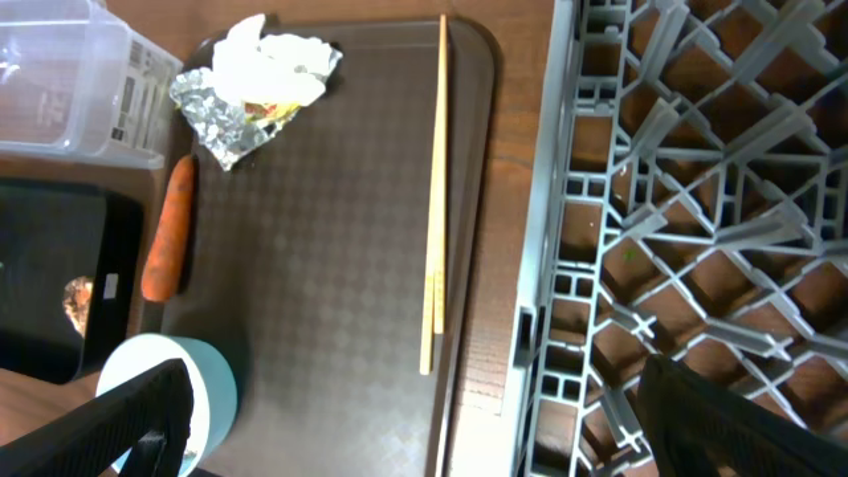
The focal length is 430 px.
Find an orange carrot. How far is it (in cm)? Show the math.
Pixel: (163, 266)
Edge pixels: (155, 302), (189, 156)
Apparent span = √((189 - 155)² + (302 - 156)²) = 150 px
Physical span ≈ 13.6 cm
Distance = focal length · physical span / apparent span = 430 · 13.6 / 150 = 39.0 cm
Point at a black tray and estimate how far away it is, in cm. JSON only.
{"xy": [298, 297], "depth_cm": 36.1}
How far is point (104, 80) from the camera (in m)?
0.34
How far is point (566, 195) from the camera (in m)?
0.29
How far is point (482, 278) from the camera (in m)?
0.32
